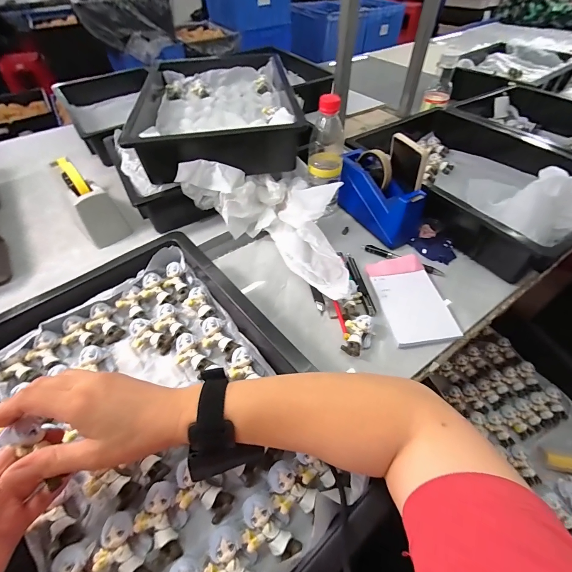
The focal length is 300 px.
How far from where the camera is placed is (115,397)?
229 millimetres

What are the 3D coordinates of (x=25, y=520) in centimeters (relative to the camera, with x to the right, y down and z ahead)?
(-21.4, 19.2, 24.5)

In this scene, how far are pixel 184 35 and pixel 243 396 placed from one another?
2659mm

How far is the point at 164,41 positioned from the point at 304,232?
2.080m

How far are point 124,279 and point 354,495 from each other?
1.300ft

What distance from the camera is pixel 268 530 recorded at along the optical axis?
26.5 cm

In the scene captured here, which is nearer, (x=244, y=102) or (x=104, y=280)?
(x=104, y=280)

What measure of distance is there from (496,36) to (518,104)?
1278 mm

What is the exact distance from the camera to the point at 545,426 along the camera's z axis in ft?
1.861

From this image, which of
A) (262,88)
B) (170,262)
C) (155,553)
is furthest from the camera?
(262,88)

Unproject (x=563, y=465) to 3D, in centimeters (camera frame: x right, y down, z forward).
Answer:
(47.2, 30.7, 50.9)

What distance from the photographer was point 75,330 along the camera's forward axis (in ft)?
1.365

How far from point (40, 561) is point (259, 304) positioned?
347mm

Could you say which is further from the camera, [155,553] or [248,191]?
[248,191]

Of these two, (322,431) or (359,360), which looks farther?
(359,360)

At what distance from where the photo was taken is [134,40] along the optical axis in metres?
1.730

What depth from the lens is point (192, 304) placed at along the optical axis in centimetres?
41.7

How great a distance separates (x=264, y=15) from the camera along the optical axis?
6.407ft

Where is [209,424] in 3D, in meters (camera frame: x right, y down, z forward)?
(-0.060, 0.108, 0.232)

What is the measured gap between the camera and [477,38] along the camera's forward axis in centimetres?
165.8

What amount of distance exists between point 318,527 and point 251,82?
2.851 ft

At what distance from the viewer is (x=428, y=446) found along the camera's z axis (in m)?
0.207

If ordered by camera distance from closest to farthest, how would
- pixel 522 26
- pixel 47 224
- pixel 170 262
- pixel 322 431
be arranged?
pixel 322 431, pixel 170 262, pixel 47 224, pixel 522 26
